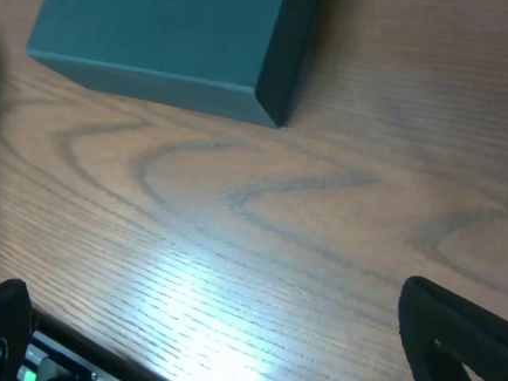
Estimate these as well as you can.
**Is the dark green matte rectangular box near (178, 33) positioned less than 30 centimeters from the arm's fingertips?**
Yes

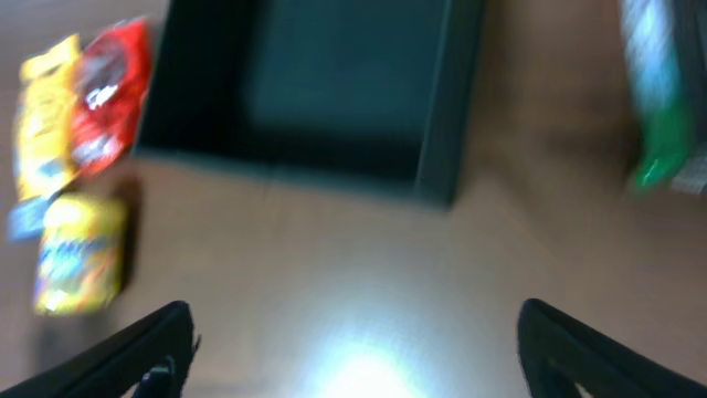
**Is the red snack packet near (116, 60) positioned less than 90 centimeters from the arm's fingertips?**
Yes

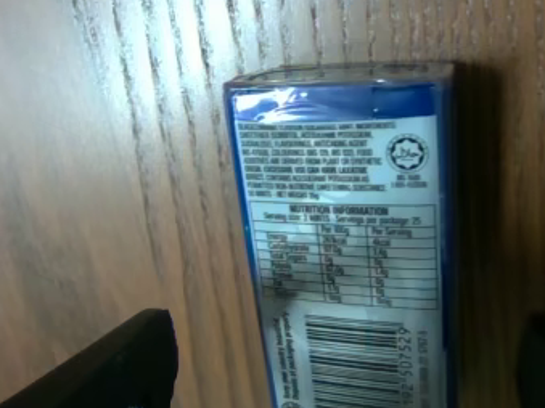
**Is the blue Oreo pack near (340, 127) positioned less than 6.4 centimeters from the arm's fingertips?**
Yes

